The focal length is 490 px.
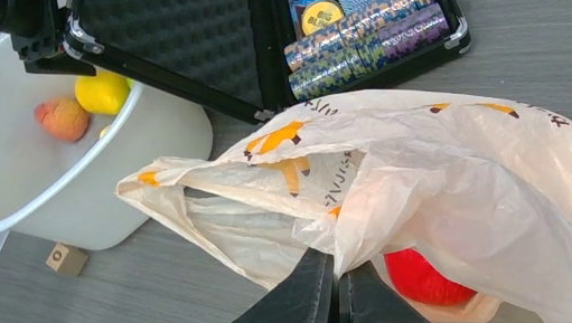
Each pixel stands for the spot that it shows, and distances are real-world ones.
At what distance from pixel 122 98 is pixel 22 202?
0.601ft

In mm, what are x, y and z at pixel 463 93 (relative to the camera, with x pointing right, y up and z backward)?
(176, 67, -464)

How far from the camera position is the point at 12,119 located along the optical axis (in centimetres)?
73.4

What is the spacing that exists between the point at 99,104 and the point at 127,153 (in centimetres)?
23.5

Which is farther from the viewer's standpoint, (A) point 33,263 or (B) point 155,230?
(A) point 33,263

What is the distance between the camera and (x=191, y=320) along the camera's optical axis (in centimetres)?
51.4

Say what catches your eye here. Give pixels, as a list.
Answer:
- apple [424,277]

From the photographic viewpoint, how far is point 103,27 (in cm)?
43.8

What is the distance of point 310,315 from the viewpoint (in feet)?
0.282

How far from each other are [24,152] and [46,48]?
246 mm

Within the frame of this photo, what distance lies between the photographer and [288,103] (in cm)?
53.3

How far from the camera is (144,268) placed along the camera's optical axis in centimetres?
58.4

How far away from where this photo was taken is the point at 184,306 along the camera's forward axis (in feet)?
1.733

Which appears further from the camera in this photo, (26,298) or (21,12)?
(26,298)

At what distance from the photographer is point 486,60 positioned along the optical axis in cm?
46.8

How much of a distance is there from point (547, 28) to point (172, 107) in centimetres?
38.6

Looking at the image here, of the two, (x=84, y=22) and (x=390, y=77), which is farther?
(x=390, y=77)

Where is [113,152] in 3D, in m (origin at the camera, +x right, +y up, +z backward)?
(-0.166, 0.008, -0.496)
